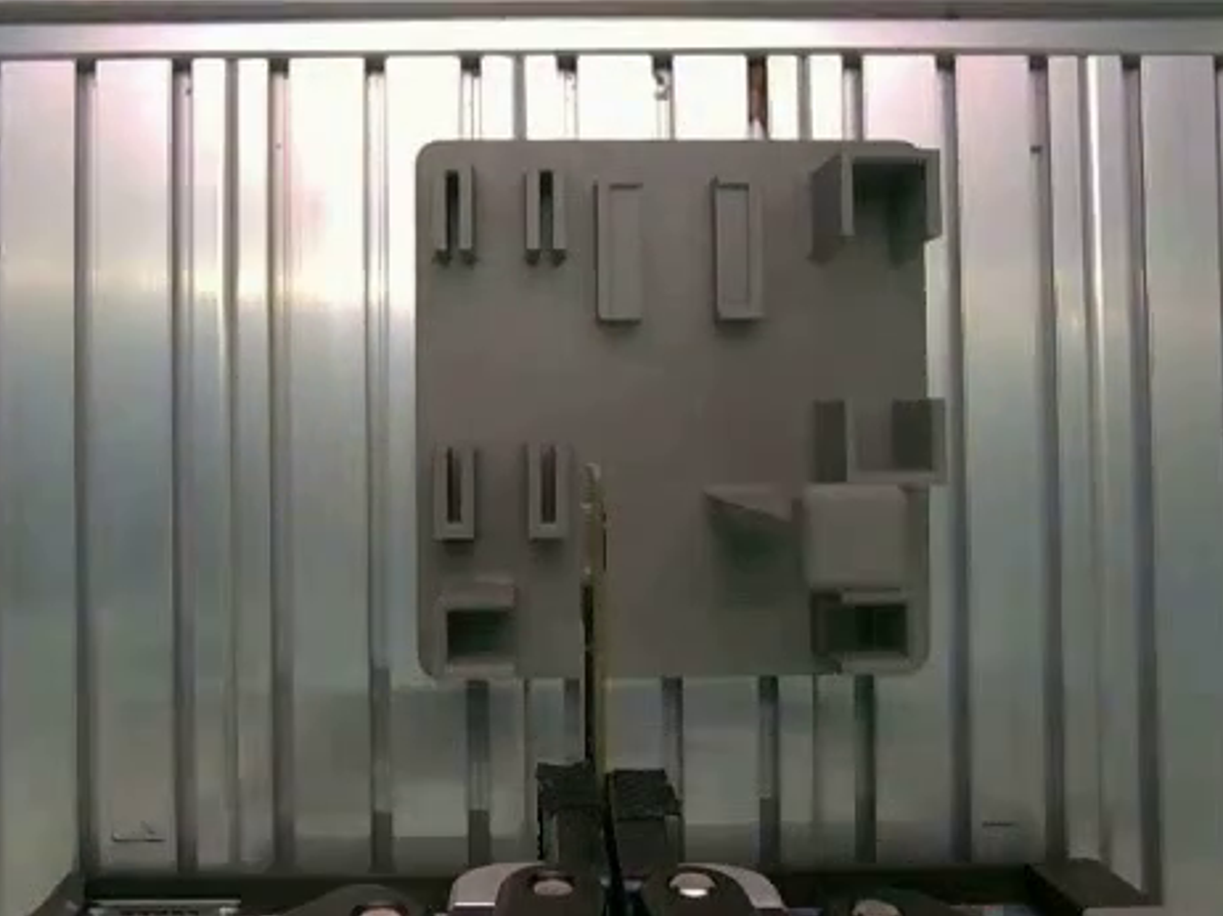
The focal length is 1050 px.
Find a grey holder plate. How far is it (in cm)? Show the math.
Pixel: (681, 316)
Edge pixels: (680, 144), (680, 673)
Size in the image = 673 - 144 = 529 px
Real size ≈ 21.5 cm
Distance from the camera = focal length * real size / size in the image = 1050 * 21.5 / 529 = 42.7 cm
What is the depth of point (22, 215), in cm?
42.9
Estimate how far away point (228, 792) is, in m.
0.425
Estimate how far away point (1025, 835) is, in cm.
42.8
